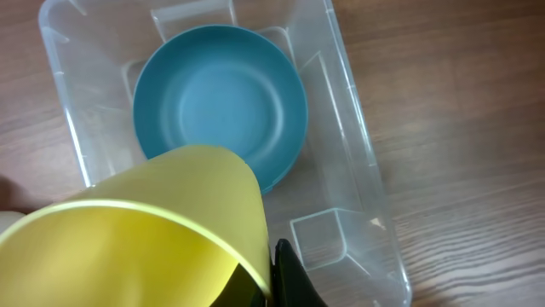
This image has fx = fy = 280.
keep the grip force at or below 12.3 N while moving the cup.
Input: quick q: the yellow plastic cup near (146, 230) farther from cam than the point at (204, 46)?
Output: No
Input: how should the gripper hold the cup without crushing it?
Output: pinch the rim gently
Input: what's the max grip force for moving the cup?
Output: 12.3 N
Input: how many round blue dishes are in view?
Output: just one
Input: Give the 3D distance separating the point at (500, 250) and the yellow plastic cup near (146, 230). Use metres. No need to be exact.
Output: 0.52 m
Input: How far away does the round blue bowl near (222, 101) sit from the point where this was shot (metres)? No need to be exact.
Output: 0.37 m
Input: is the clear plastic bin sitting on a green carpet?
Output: no, it's sitting on a brown wood-look surface.
